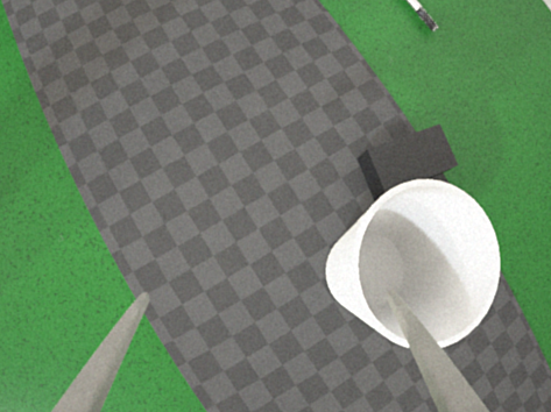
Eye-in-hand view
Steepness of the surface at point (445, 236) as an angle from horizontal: 82°
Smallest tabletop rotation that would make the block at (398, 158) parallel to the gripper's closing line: 19°
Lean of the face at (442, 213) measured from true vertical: 8°
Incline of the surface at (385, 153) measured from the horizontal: 0°
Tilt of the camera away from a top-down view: 13°
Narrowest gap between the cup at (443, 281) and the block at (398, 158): 17 millimetres
